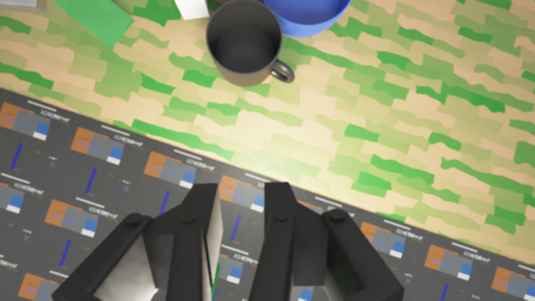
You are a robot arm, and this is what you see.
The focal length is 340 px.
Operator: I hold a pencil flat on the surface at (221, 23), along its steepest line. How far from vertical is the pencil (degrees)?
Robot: 2
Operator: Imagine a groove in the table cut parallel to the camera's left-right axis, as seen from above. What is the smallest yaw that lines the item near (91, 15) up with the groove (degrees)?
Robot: 39
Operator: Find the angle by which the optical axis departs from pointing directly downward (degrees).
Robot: 3
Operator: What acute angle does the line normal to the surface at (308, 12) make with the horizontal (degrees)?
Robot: 90
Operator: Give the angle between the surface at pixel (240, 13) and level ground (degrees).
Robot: 89
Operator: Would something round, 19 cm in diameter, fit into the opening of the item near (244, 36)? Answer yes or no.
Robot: No.
